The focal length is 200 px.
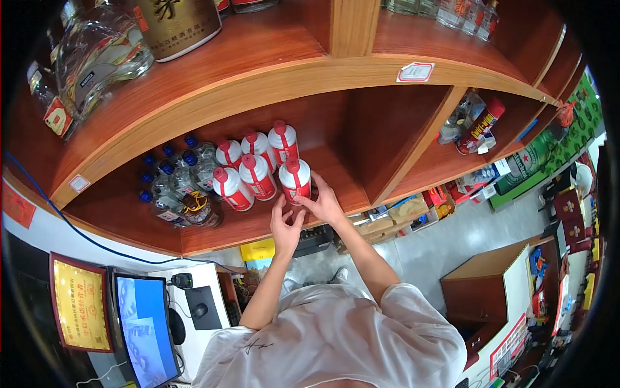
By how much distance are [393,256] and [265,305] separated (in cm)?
142.8

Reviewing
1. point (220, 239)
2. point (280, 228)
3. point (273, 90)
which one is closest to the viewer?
point (273, 90)

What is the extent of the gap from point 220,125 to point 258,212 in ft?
0.92

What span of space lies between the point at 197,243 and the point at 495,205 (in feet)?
8.79

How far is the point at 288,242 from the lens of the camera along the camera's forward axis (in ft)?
1.55

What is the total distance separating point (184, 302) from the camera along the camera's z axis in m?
0.67

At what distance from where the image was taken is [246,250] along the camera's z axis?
1236mm

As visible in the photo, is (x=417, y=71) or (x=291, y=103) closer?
(x=417, y=71)

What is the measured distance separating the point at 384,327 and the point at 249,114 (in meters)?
0.53

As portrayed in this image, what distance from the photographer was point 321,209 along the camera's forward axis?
47.7cm

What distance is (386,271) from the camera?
404 millimetres

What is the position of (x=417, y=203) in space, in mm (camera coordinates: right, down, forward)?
(533, 55, 867)

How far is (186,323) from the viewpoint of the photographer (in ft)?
2.07

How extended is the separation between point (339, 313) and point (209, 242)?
42.5cm

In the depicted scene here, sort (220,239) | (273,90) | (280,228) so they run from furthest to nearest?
(220,239), (280,228), (273,90)

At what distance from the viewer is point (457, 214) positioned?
1525mm

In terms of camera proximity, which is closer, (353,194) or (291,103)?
(291,103)

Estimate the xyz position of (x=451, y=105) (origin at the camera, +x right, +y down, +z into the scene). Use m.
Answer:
(0.189, -0.114, 0.195)

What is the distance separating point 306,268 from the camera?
1.54m

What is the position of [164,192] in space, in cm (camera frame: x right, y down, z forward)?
(-40.7, 0.1, 45.9)

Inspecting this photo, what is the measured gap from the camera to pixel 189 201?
436 mm

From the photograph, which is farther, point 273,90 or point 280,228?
point 280,228

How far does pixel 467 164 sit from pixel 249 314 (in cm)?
91.6
